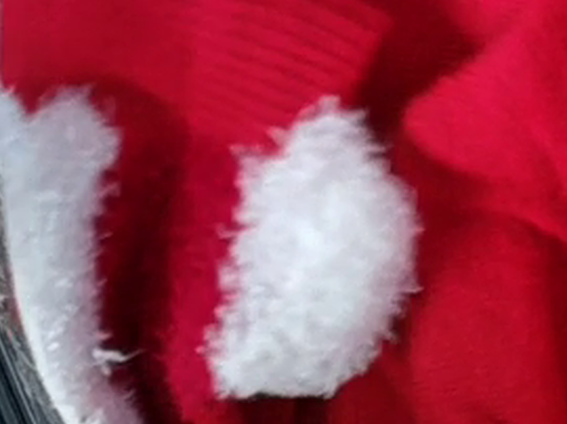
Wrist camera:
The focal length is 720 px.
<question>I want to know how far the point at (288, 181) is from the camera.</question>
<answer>about 2.5 in</answer>
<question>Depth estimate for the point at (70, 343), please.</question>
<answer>about 2.8 in</answer>
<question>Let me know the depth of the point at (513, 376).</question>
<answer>about 2.5 in</answer>
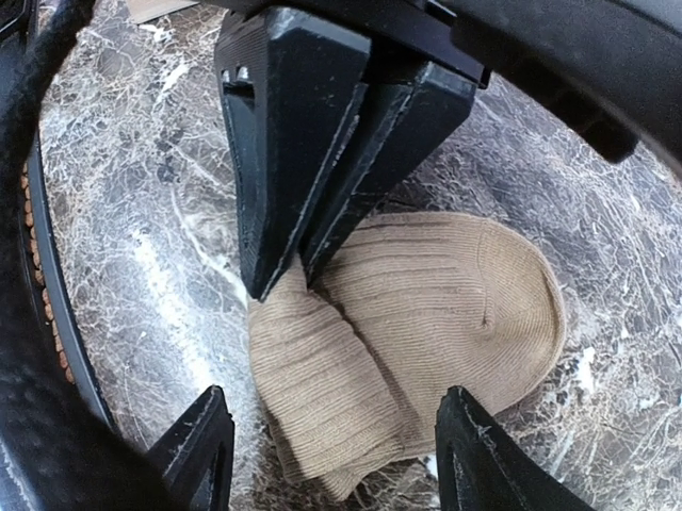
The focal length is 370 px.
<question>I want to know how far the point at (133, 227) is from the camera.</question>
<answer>about 5.3 in</answer>
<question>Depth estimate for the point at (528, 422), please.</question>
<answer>about 4.5 in</answer>
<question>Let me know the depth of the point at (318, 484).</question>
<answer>about 4.2 in</answer>
